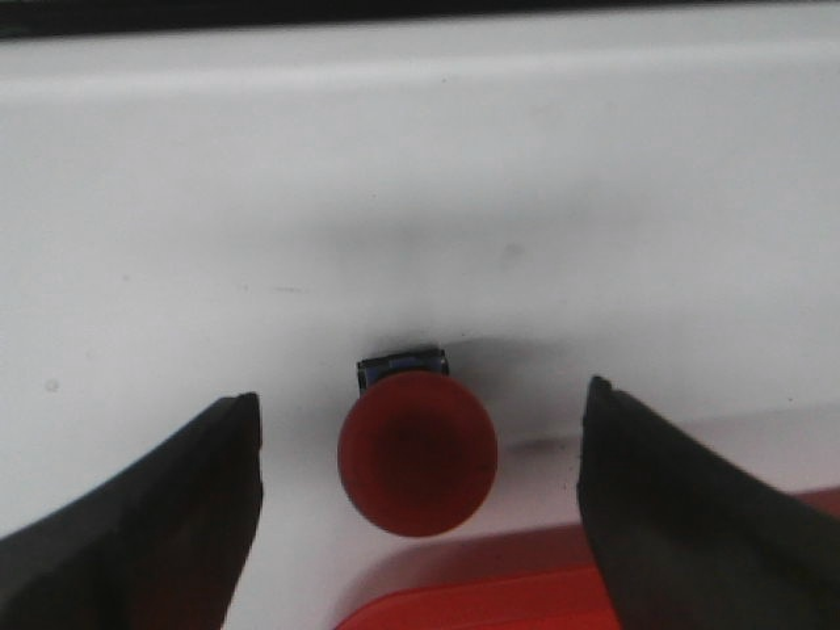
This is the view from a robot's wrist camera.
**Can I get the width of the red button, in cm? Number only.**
3.9

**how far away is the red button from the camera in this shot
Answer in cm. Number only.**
15.9

